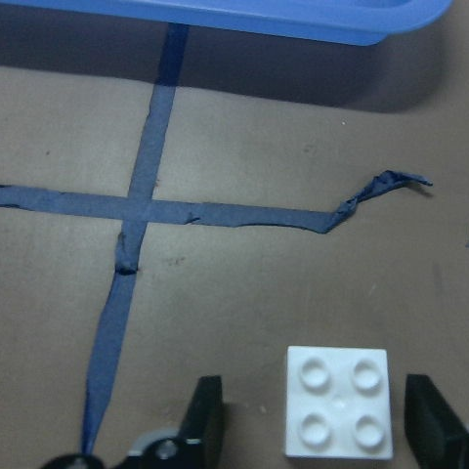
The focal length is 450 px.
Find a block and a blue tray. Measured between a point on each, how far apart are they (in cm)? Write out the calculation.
Block: at (337, 386), depth ≈ 14.2 cm
Blue tray: at (348, 21), depth ≈ 18.4 cm
Gap in the image plane ≈ 13.4 cm
Depth gap = 18.4 − 14.2 = 4.2 cm
Straight-line distance = √(gap in the image plane² + depth gap²) = √(13.4² + 4.2²) = 14.0 cm
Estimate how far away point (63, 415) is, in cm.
15.4
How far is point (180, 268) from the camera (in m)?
0.176
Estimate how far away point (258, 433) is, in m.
0.155
